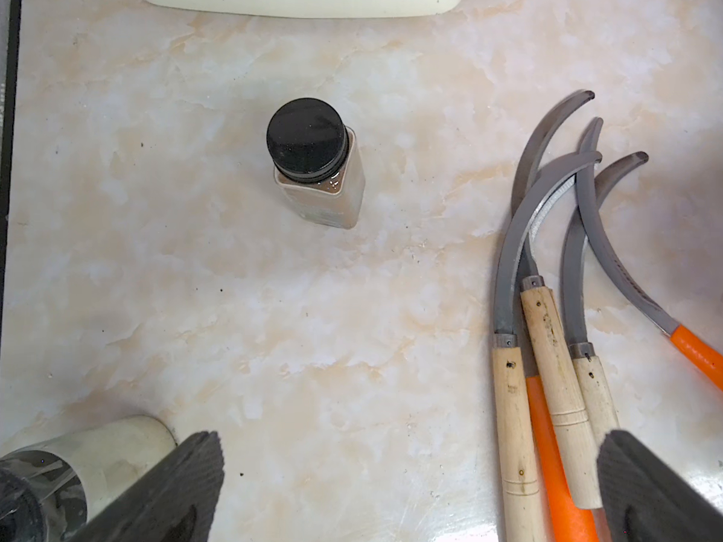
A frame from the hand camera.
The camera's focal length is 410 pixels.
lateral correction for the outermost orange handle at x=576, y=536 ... Right 10.5 centimetres.
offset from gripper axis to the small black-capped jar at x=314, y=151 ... Left 4.8 centimetres / up 2.6 centimetres.
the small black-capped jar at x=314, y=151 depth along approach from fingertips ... 14.5 centimetres.
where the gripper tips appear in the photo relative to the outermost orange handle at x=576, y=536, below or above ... Above.
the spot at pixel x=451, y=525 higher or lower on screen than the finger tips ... Lower.
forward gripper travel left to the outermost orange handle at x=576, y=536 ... 7.9 centimetres.
